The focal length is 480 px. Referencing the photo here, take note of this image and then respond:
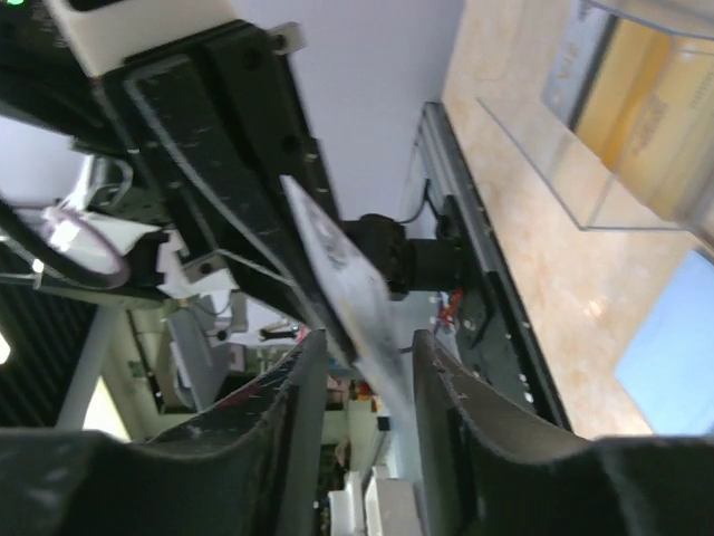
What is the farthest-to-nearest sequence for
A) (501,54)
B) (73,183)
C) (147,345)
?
1. (147,345)
2. (73,183)
3. (501,54)

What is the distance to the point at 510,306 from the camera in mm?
460

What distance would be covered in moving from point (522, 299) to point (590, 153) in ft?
0.507

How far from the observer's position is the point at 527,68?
1.425 feet

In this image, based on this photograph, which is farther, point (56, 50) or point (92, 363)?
point (92, 363)

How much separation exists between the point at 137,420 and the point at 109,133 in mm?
4782

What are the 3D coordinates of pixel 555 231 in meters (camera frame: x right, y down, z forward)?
(0.160, -0.029, 0.380)

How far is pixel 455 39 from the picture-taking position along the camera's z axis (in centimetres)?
68.9

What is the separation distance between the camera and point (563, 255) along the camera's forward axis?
0.366 meters

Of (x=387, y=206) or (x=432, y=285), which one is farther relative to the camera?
(x=387, y=206)

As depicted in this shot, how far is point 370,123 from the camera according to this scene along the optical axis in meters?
0.779

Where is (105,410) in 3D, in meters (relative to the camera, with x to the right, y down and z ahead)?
(-2.133, 1.210, 4.185)

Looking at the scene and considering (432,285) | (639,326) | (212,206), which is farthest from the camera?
(432,285)

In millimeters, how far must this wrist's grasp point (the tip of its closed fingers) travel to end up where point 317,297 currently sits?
30

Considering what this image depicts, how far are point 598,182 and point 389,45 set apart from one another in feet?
1.532

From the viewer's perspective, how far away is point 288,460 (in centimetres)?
7.2

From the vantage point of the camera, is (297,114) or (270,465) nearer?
(270,465)

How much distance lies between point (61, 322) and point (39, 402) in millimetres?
653

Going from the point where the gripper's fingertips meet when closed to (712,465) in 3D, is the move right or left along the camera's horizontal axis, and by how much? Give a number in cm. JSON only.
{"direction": "right", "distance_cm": 2.0}

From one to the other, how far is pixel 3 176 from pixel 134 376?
13.329 feet

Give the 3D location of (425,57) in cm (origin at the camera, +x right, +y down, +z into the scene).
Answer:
(10.2, -31.0, 70.8)

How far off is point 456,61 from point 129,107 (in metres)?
0.545

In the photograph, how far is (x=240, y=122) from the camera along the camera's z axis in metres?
0.176

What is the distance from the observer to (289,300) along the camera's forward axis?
20.2 cm

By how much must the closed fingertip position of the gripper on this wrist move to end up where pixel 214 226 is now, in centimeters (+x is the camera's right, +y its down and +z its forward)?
(-6.3, -3.9, 5.6)

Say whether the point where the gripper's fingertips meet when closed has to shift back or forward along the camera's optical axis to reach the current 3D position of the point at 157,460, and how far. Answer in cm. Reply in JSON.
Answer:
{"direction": "back", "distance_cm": 11.1}

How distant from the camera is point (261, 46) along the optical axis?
17.2 cm
